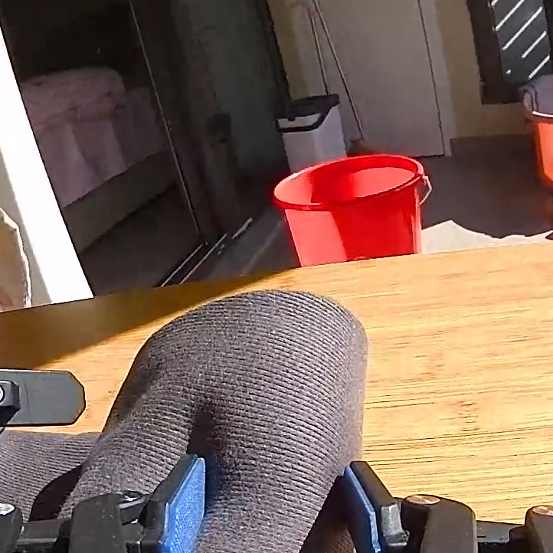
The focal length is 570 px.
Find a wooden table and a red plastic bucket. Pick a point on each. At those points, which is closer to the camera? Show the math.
Wooden table: at (533, 370), depth ≈ 24.8 cm
Red plastic bucket: at (355, 208), depth ≈ 111.8 cm
Compare the depths: 24.8 < 111.8
Closer: wooden table
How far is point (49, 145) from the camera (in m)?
1.766
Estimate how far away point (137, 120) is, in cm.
221.9
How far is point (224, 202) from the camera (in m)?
1.853
